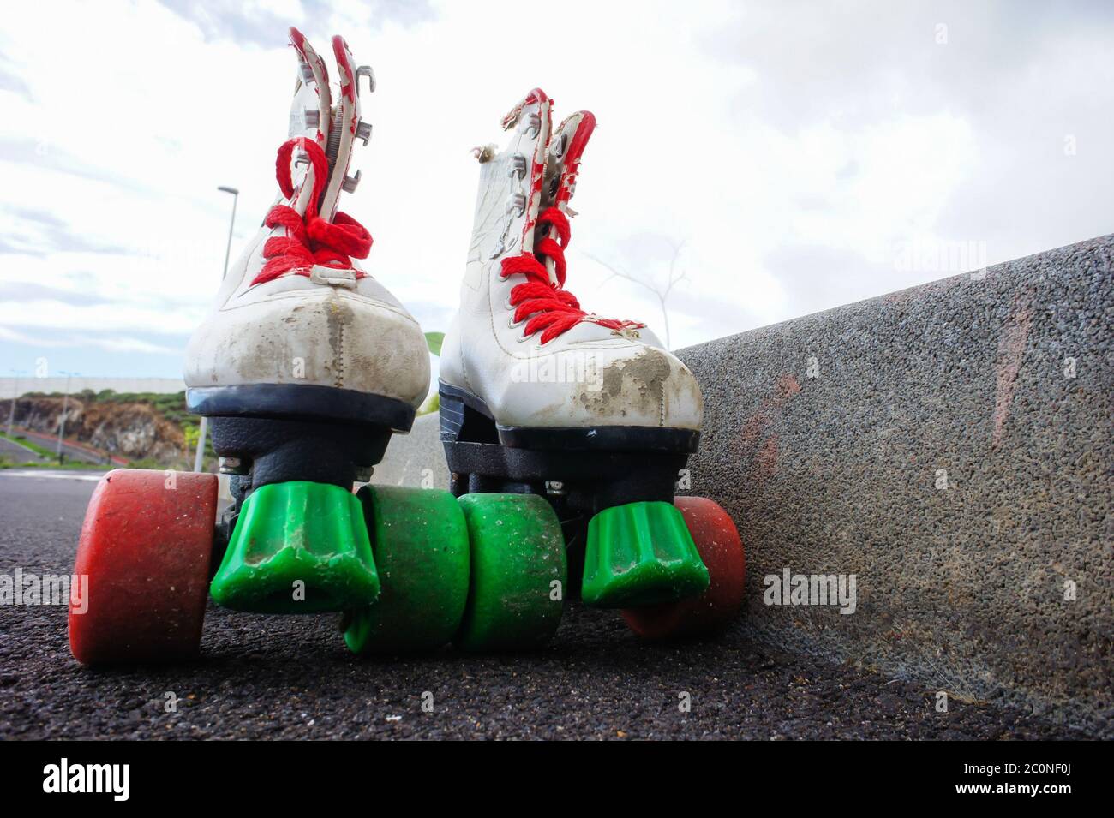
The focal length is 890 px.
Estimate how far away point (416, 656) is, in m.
0.344
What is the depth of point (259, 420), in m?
0.317
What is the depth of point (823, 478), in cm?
38.5
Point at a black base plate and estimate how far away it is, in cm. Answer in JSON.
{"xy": [560, 464], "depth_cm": 36.3}
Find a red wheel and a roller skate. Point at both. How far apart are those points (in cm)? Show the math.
Red wheel: at (143, 567), depth ~ 30.6 cm
Roller skate: at (289, 434), depth ~ 31.6 cm
Offset in the image plane ~ 6.6 cm
Depth offset = 31.6 - 30.6 = 1.0 cm
Total distance = sqrt(offset in the image plane**2 + depth offset**2) = sqrt(6.6**2 + 1.0**2) = 6.7 cm
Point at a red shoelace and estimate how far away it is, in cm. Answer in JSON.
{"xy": [311, 226], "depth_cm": 37.5}
